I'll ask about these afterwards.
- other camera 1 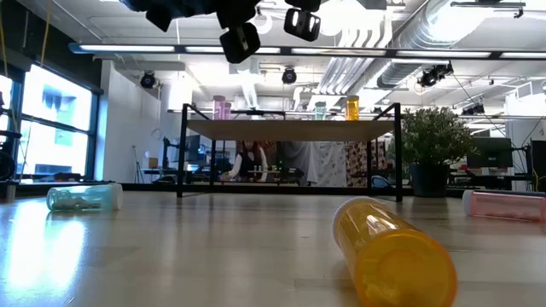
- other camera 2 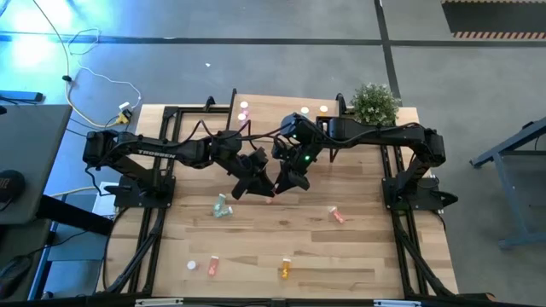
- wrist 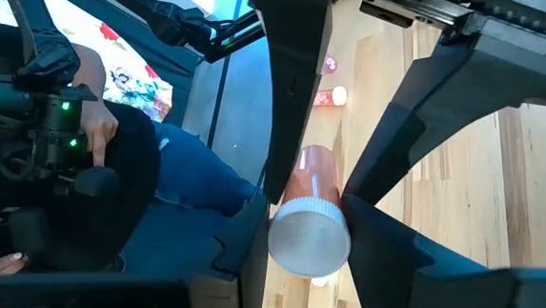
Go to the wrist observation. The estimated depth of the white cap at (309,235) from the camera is 9.2 centimetres.
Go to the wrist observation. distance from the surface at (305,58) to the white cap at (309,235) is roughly 5.3 centimetres
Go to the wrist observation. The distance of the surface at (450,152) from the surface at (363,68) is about 18.0 centimetres.
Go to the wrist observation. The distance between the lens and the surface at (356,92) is 44.5 centimetres.
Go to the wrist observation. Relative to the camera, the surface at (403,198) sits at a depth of 35.4 centimetres.
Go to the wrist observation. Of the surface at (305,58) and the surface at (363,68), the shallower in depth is the surface at (305,58).
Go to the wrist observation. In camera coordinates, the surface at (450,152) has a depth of 33.3 centimetres.
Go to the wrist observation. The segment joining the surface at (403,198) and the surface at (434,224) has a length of 4.3 centimetres.
